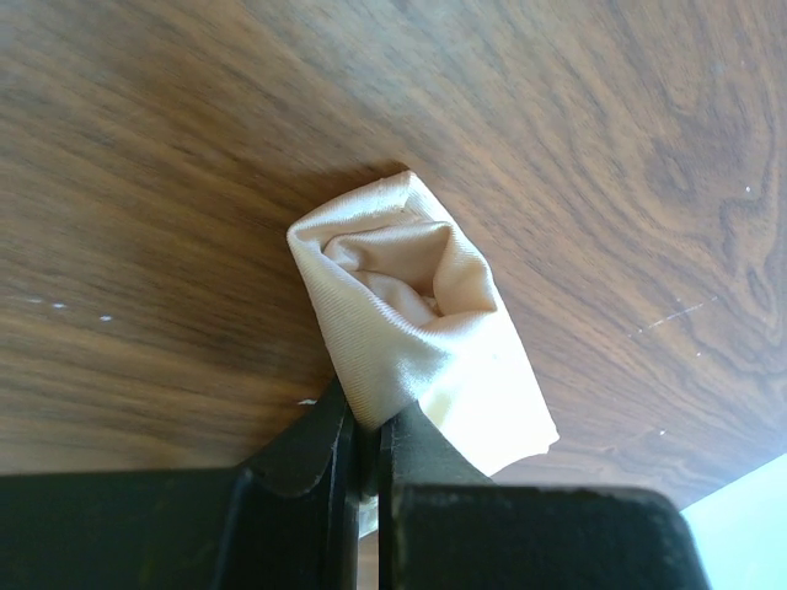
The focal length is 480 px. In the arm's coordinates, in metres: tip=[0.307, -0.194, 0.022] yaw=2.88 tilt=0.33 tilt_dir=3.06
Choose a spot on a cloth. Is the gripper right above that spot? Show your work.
Cloth: pixel (413, 283)
Where the gripper would land: (364, 348)
Offset right in the image: about 0.014 m
Offset up in the image: about 0.031 m
Image right, in the arm's axes = (cos(yaw), sin(yaw)) = (cos(2.88), sin(2.88)) = (-0.966, 0.259)
Image up, in the arm's axes = (-sin(yaw), cos(yaw)) = (-0.259, -0.966)
Move = offset right * image right + offset up * image up = 0.014 * (-0.966, 0.259) + 0.031 * (-0.259, -0.966) = (-0.022, -0.026) m
New position = tip + move = (0.307, -0.194) + (-0.022, -0.026) = (0.285, -0.220) m
Distance to move = sqrt((-0.022)^2 + (-0.026)^2) = 0.034 m
Lined up (within 0.02 m)? 0.034 >= 0.02, so no
